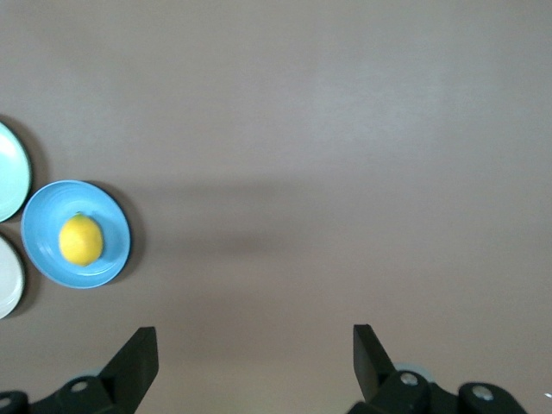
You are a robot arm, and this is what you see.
Measured in real life, the longer item of the blue plate at (64, 198) and the lemon is the blue plate.
As the camera sees it, getting the lemon at (81, 239) to the blue plate at (64, 198) takes a move of 2.0 inches to the left, 2.7 inches up and 1.4 inches forward.
